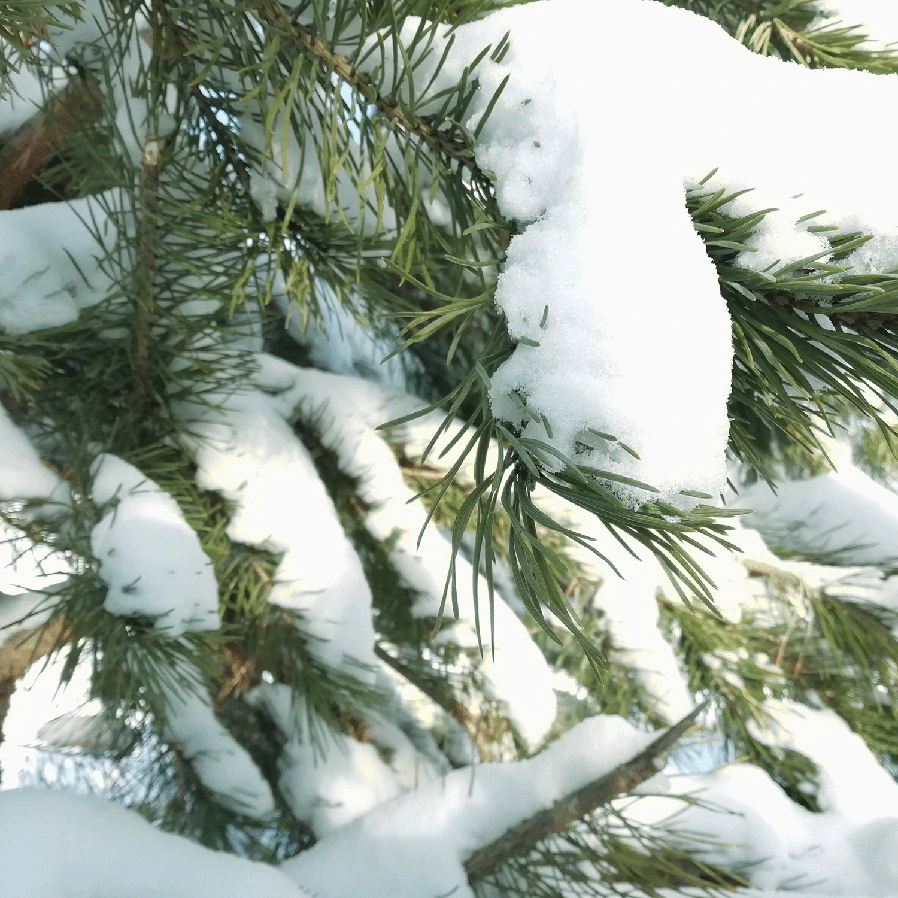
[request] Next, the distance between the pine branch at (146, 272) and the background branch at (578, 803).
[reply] 34.5 centimetres.
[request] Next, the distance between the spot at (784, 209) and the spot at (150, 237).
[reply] 28.6 centimetres.
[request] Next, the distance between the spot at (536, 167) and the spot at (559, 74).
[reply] 3.4 centimetres.
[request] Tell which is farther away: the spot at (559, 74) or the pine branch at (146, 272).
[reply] The pine branch at (146, 272).
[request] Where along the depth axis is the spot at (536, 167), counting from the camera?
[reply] 29.4 centimetres.
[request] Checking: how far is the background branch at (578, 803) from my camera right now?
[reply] 47.0 centimetres.
